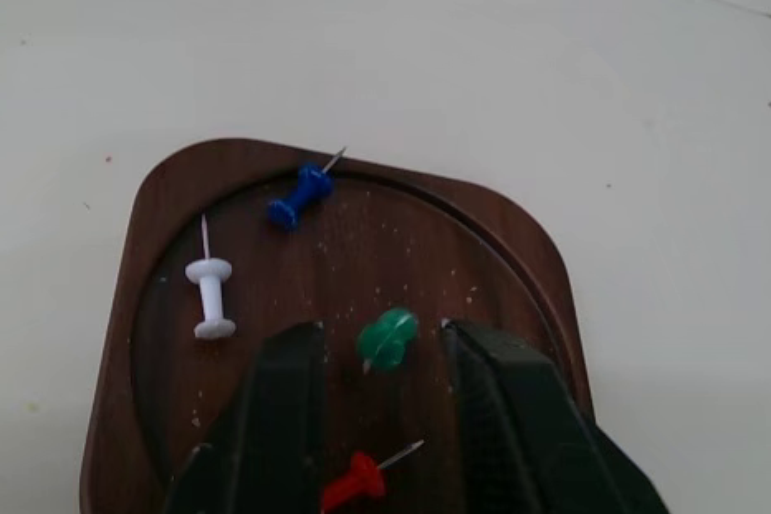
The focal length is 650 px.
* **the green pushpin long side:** 0.5 inches
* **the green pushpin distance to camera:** 4.8 inches
